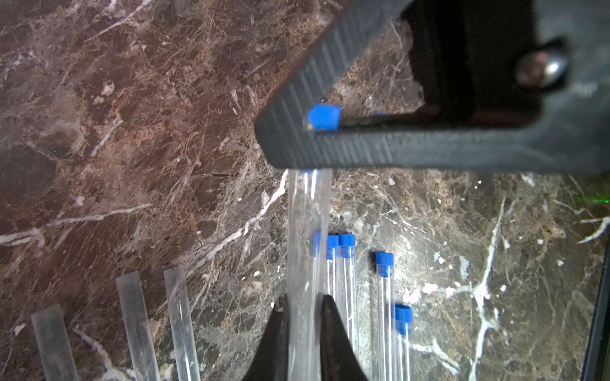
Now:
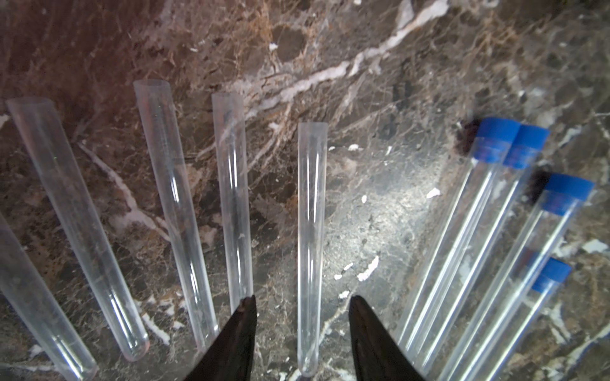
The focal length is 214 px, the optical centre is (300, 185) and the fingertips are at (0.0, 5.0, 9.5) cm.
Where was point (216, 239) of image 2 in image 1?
[173, 373]
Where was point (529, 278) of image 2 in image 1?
[396, 326]
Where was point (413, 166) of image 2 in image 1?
[294, 273]
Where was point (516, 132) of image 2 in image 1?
[337, 240]
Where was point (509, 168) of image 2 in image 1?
[345, 259]
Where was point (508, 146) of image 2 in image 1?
[338, 248]
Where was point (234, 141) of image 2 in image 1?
[181, 293]
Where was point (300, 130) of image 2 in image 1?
[221, 274]
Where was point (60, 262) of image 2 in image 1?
out of view
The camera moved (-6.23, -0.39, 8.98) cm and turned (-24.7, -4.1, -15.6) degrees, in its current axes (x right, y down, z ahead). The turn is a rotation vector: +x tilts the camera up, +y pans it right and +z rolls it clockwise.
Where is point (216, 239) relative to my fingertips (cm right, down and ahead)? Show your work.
Same point in image 1: (173, 373)
Lens distortion: small
Corrected for the turn = (173, 373) rotated by (24.7, 4.1, 15.6) degrees = (190, 218)
Parallax in x = 190 − 216 = -26 px
Pixels from centre = 190 − 300 = -110 px
Depth = (focal length × move right − pixels from centre × move ahead) ÷ parallax = (214 × (-6.23) − (-110) × 8.98) ÷ (-26) = (-1333.22 − (-987.8)) ÷ (-26) = -345.42 ÷ (-26) = 13.3 cm
Right of the camera ≈ -5.2 cm
Down from the camera ≈ 3.1 cm
Offset = (right, down, depth) − fingertips = (-5.2, 3.1, 13.3) − (0.0, 5.0, 9.5) = (-5.2, -1.9, 3.8) cm
Would the fingertips close on that exact spot? no
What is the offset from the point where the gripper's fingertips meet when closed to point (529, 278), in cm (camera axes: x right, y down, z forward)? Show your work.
Same point in image 1: (396, 326)
Lens distortion: small
Corrected for the turn = (396, 326) rotated by (24.7, 4.1, 15.6) degrees = (372, 239)
Parallax in x = 372 − 529 = -157 px
Pixels from centre = 372 − 300 = 72 px
Depth = (focal length × move right − pixels from centre × move ahead) ÷ parallax = (214 × (-6.23) − 72 × 8.98) ÷ (-157) = (-1333.22 − 646.56) ÷ (-157) = -1979.78 ÷ (-157) = 12.6 cm
Right of the camera ≈ 13.6 cm
Down from the camera ≈ 5.2 cm
Offset = (right, down, depth) − fingertips = (13.6, 5.2, 12.6) − (0.0, 5.0, 9.5) = (13.6, 0.2, 3.1) cm
Would the fingertips close on that exact spot? no
